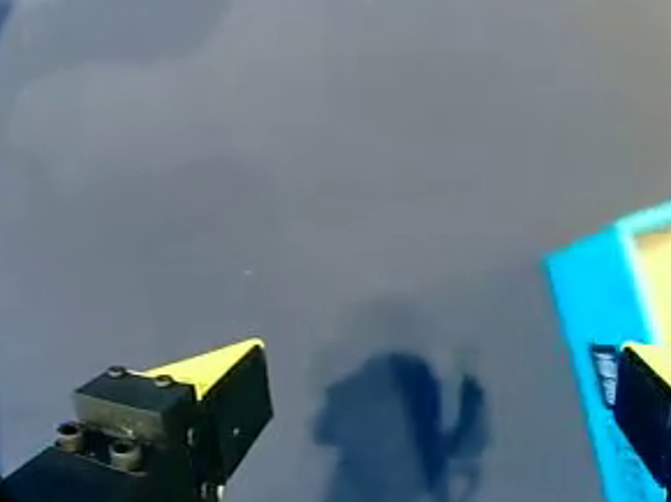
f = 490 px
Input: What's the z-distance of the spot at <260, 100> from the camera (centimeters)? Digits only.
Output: 43.2
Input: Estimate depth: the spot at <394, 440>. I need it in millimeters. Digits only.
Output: 380
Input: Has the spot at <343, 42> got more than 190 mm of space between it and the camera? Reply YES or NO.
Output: YES
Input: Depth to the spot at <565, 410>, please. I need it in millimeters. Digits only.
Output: 368
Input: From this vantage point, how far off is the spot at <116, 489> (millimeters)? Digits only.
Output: 66
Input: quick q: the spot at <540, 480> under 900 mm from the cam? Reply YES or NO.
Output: YES
